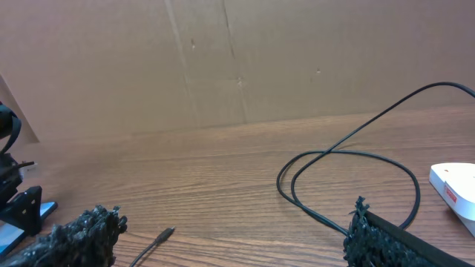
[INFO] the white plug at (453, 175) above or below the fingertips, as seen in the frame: Above.
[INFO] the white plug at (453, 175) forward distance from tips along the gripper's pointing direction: 18.5 centimeters.
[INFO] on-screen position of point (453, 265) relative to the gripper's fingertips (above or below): Below.
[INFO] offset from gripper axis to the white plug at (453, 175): Right: 27.7 centimeters, down: 10.5 centimeters.
